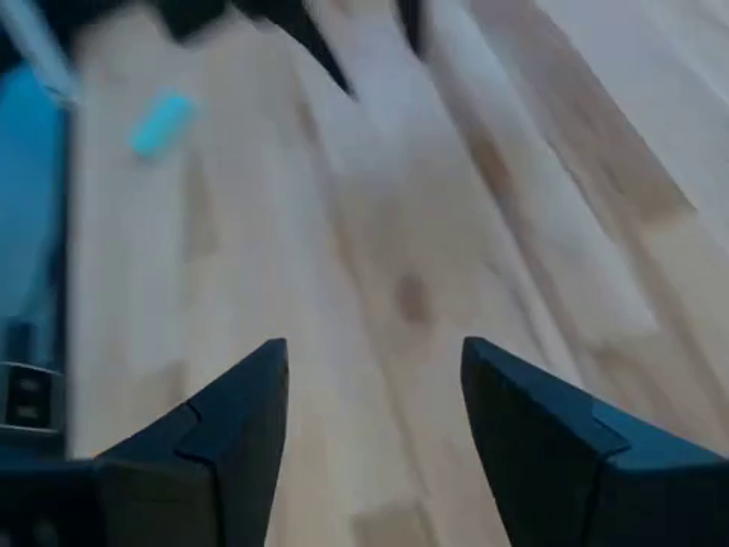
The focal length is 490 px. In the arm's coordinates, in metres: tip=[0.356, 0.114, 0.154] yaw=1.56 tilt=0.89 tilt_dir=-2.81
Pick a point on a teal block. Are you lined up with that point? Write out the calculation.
Teal block: at (163, 125)
Where the gripper would land, going straight down: (480, 448)
Offset right in the image ~ -0.224 m
Offset up in the image ~ 0.264 m
Image right, in the arm's axes = (cos(yaw), sin(yaw)) = (cos(1.56), sin(1.56)) = (0.011, 1.000)
Image up, in the arm's axes = (-sin(yaw), cos(yaw)) = (-1.000, 0.011)
Move = offset right * image right + offset up * image up = -0.224 * (0.011, 1.000) + 0.264 * (-1.000, 0.011) = (-0.266, -0.221) m
Target = tip + move = (0.356, 0.114) + (-0.266, -0.221) = (0.090, -0.107) m
Length of the move = sqrt((-0.266)**2 + (-0.221)**2) = 0.346 m
Lined up (within 0.02 m)? 0.346 >= 0.02, so no
